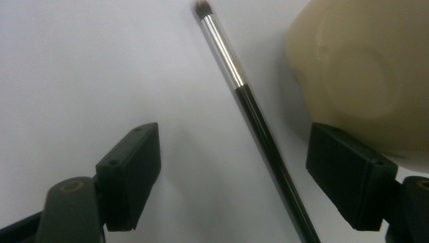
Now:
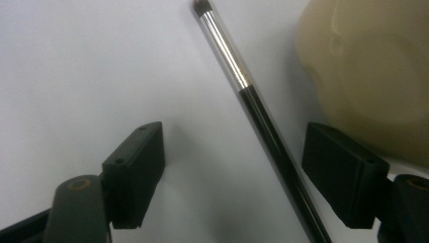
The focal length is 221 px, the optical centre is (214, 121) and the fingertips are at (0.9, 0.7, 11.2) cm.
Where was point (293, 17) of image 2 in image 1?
[285, 25]
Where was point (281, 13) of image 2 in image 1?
[274, 21]
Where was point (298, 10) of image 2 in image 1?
[288, 19]
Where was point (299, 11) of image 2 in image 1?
[289, 20]
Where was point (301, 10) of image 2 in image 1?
[290, 19]
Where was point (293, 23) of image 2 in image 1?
[285, 30]
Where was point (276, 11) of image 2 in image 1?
[269, 19]
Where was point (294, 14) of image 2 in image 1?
[286, 22]
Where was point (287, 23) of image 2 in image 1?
[279, 30]
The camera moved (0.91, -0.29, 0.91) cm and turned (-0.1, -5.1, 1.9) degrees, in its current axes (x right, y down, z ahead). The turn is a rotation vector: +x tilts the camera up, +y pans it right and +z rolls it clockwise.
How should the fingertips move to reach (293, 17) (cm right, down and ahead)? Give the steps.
In image 1: (285, 25)
Lens distortion: small, but the point shifts too little to triangulate reliably
Estimated depth ≈ 11.8 cm
Right of the camera = (x - centre x) · depth / focal length = (293 - 214) · 11.8 / 221 = 4.2 cm
Down from the camera = (y - centre y) · depth / focal length = (17 - 121) · 11.8 / 221 = -5.6 cm
From the fingertips = (right, down, depth) - fingertips = (4.2, -5.6, 11.8) - (0.9, 0.7, 11.2) = (3.3, -6.3, 0.6) cm
Would closing now pinch that exact spot? no
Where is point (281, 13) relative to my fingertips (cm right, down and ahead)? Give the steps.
In image 1: (274, 21)
Lens distortion: small
Corrected for the turn = (274, 21) rotated by (0.1, 5.1, -1.9) degrees = (292, 15)
Shift in x = 292 - 281 = 11 px
Pixels from centre = 292 - 214 = 78 px
Depth = (focal length · move right - pixels from centre · move ahead) / shift = (221 · 0.91 - 78 · 0.91) / 11 = (201.11 - 70.98) / 11 = 130.13 / 11 = 11.8 cm
Right of the camera = (x - centre x) · depth / focal length = (281 - 214) · 11.8 / 221 = 3.6 cm
Down from the camera = (y - centre y) · depth / focal length = (13 - 121) · 11.8 / 221 = -5.8 cm
From the fingertips = (right, down, depth) - fingertips = (3.6, -5.8, 11.8) - (0.9, 0.7, 11.2) = (2.7, -6.5, 0.6) cm
Would closing now pinch that exact spot? no
